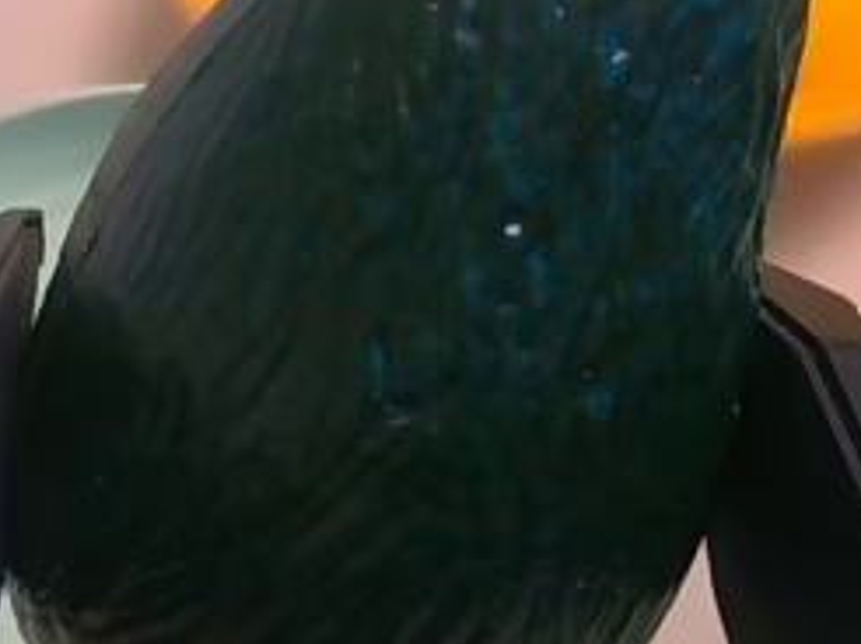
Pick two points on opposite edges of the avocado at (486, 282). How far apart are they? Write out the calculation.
Physical size ≈ 5.3 cm
Endpoints: (90, 195), (746, 340)
Size in pixels = √((746 - 90)² + (340 - 195)²) = 672 px
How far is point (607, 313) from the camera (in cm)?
9.6
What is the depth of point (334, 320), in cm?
9.7
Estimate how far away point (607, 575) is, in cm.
10.3
